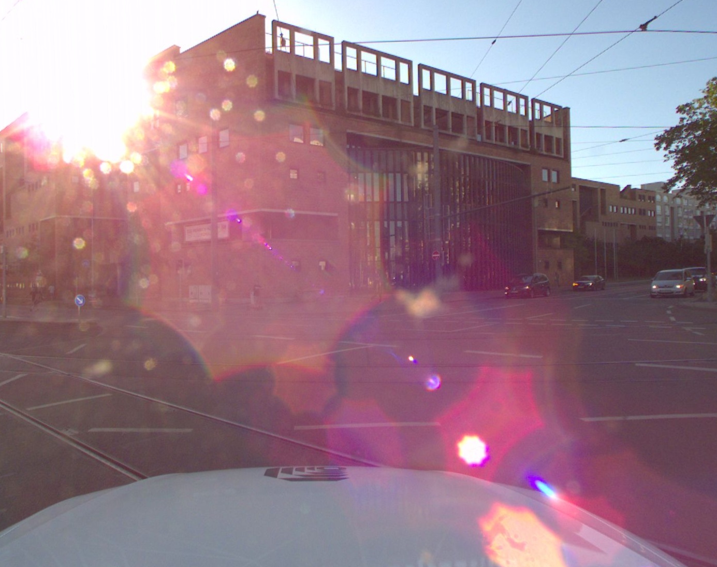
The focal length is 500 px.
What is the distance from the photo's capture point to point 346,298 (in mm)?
37223

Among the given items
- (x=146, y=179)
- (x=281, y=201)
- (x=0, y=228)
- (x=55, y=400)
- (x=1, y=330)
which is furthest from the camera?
(x=0, y=228)

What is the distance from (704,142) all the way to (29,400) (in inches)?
1569

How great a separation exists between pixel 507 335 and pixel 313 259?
2519 cm

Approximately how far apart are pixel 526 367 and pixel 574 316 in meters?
11.2

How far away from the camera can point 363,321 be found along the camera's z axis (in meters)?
18.3

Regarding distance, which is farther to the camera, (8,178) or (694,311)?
(8,178)

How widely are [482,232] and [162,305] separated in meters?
27.1

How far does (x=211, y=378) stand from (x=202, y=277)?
31928mm

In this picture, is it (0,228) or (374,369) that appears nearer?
(374,369)

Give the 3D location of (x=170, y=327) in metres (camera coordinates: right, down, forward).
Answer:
(-6.59, 1.50, 16.75)

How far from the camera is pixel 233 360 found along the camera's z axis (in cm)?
936

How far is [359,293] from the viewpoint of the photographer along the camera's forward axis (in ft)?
131

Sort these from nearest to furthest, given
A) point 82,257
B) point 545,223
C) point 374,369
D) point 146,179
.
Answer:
point 374,369, point 82,257, point 146,179, point 545,223

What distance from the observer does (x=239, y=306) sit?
32.1 m

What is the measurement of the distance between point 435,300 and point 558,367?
82.9 ft

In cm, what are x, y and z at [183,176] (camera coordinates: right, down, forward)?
(-1444, -862, 3933)

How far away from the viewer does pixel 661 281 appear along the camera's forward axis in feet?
102

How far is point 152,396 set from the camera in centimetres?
651

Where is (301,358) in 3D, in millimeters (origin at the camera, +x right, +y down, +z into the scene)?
(-1149, 1410, 9533)

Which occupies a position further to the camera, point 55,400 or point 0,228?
point 0,228

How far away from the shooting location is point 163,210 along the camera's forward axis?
134 feet

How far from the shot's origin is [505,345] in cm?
1126
